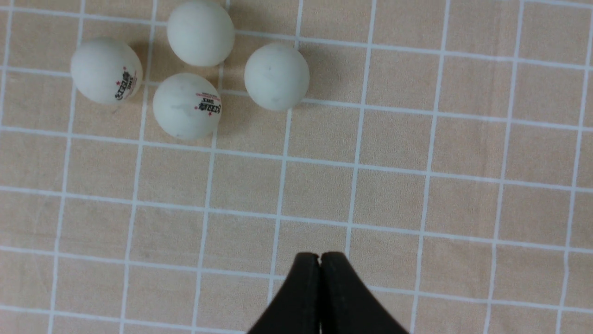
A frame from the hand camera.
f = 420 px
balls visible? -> Yes.
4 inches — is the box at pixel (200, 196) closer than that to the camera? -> Can't see any box.
